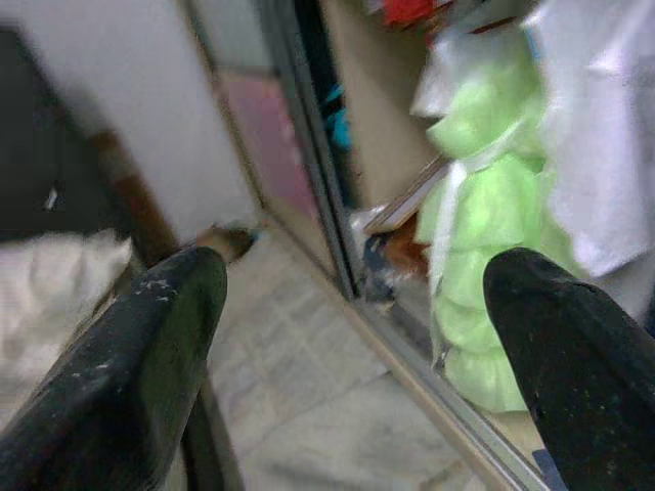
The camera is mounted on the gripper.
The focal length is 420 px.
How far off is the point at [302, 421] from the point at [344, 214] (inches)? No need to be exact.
Approx. 19in.
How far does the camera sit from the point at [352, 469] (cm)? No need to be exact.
Approx. 84cm.
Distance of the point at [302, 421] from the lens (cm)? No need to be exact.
Approx. 96cm.
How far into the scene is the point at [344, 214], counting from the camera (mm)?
Approx. 995mm.
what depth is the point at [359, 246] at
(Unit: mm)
Approx. 1023mm.
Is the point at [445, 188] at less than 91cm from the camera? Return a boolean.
True
